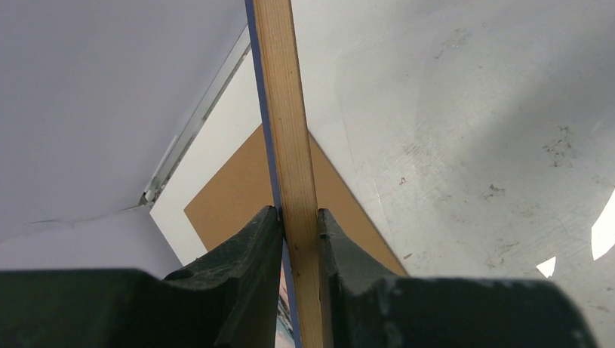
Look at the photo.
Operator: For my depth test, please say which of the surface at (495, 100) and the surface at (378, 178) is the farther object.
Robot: The surface at (378, 178)
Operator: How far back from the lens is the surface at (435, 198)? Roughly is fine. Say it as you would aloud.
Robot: Thirty-seven centimetres
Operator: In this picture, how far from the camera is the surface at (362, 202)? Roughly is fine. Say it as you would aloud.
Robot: Forty-one centimetres
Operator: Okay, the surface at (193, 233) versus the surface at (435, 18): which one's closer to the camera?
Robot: The surface at (435, 18)
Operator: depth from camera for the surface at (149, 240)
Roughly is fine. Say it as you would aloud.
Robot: Sixty-eight centimetres
